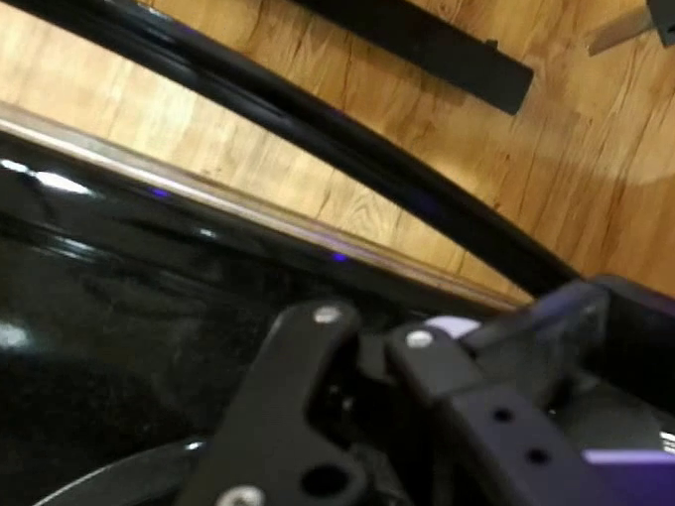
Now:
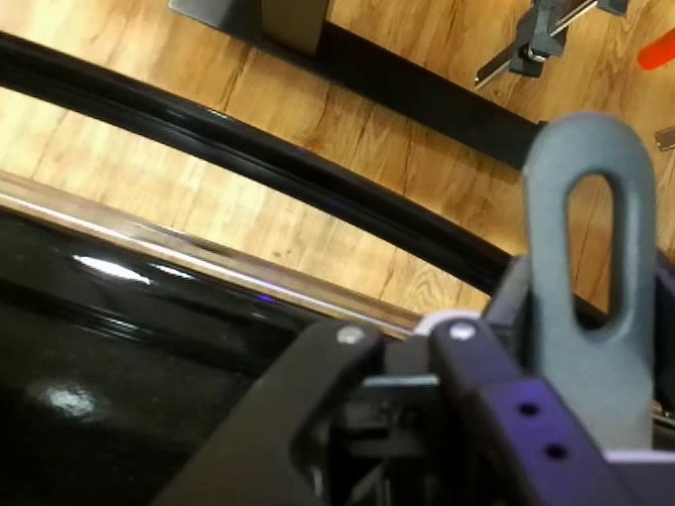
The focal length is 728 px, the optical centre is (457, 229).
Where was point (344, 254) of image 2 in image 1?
[279, 174]
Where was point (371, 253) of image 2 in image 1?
[307, 174]
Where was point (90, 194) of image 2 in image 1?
[2, 101]
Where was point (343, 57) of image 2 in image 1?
out of view
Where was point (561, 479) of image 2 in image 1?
on the gripper
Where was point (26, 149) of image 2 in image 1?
out of view
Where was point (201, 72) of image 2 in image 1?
out of view
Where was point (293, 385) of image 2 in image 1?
on the gripper
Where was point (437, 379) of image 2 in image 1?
on the gripper
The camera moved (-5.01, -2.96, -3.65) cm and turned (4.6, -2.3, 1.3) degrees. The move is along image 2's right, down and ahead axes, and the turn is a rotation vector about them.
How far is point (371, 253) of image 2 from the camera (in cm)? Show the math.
In image 1: (307, 174)
Lens distortion: small
Without the rotation = (307, 174) rotated by (-4.6, 2.3, -1.3) degrees = (337, 236)
Disparity in x = 337 - 371 = -34 px
Pixels from centre = 337 - 457 = -120 px
Depth = (focal length * move right - pixels from centre * move ahead) / disparity = (728 * (-5.01) - (-120) * (-3.65)) / (-34) = (-3647.28 - 438) / (-34) = -4085.28 / (-34) = 120.2 cm
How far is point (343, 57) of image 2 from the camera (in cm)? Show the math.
In image 1: out of view, so can't triangulate
Depth ~ 112.8 cm
